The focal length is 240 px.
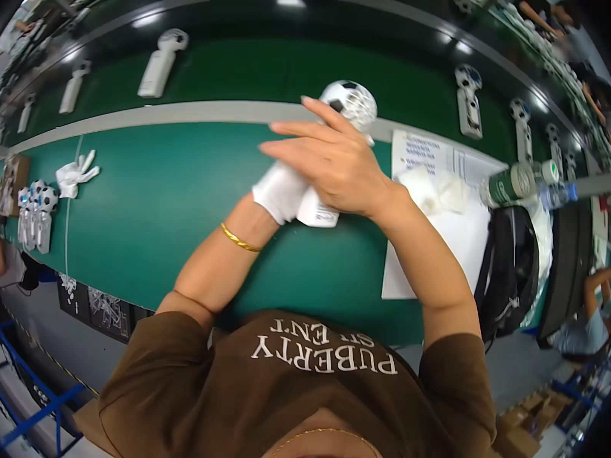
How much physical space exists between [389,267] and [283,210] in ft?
0.665

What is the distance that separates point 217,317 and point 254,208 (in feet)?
0.663

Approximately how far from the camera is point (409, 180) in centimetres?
34.0

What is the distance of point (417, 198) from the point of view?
1.125 ft

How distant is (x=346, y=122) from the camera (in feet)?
0.703

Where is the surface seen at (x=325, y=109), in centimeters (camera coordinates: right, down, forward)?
(2.1, -11.7, 20.8)

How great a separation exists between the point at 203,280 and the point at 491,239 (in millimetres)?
515

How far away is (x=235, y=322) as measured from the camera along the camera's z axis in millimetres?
344

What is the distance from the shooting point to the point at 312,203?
261 mm

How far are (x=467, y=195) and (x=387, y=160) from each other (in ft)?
0.590

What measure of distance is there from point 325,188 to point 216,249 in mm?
149

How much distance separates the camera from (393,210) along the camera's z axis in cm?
24.1

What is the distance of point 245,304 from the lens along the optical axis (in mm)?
348

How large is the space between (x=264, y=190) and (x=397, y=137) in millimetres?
253

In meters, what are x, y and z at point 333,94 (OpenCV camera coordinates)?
(0.031, -0.141, 0.216)

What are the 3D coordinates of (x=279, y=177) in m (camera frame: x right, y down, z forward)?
(-0.026, -0.053, 0.235)

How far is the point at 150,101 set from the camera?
0.341 metres

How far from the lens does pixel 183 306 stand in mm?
237
